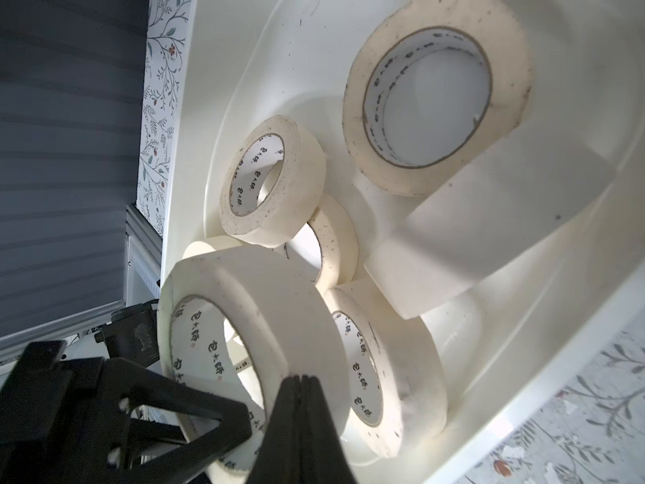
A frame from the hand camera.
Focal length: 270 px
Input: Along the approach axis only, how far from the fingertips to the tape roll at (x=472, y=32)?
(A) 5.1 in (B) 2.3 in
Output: A
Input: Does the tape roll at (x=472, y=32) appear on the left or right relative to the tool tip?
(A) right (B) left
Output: A
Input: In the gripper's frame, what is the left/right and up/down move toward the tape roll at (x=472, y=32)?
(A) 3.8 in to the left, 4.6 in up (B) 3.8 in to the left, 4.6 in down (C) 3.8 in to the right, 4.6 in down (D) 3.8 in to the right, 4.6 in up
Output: D
